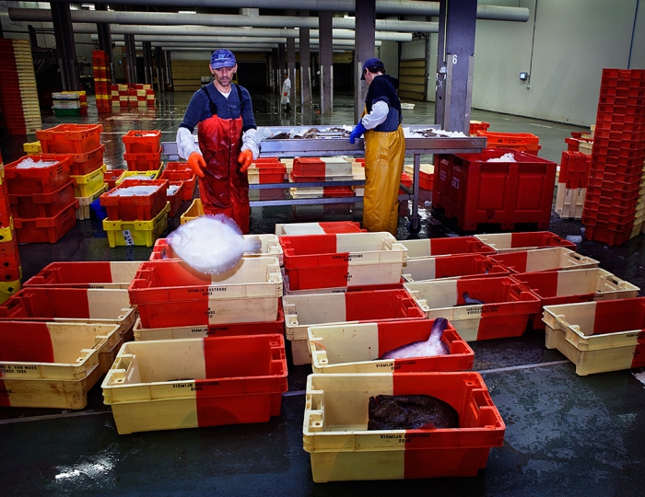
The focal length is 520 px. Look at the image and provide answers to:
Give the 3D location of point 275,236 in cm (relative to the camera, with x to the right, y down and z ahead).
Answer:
(-39, -10, 430)

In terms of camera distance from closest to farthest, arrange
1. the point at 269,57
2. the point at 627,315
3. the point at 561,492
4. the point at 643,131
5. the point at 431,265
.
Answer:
the point at 561,492, the point at 627,315, the point at 431,265, the point at 643,131, the point at 269,57

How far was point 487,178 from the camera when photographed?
6.07 meters

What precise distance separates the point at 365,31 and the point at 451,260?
198 inches

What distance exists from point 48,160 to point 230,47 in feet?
91.2

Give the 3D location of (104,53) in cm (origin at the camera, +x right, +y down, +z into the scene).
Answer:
(-922, -824, 2212)

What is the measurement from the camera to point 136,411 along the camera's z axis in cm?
273

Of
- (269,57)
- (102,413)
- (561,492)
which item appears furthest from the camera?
(269,57)

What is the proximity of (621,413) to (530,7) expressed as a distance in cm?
1781

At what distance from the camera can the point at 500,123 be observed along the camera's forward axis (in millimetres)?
17031

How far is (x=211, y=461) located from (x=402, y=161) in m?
3.74

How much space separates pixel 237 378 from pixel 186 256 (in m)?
1.58

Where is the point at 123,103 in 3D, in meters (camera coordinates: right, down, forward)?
(-9.64, -7.01, 25.28)

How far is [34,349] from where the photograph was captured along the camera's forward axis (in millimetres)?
3373

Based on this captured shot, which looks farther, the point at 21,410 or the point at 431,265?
the point at 431,265

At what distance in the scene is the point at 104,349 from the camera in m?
3.22

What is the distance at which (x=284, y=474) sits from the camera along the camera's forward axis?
2543 mm

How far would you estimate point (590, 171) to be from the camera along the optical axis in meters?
5.80

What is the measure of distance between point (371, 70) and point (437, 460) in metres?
3.99

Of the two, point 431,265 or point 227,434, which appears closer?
point 227,434

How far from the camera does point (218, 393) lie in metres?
2.72

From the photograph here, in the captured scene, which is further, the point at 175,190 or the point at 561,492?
the point at 175,190

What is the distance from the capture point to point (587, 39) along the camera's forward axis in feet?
49.3
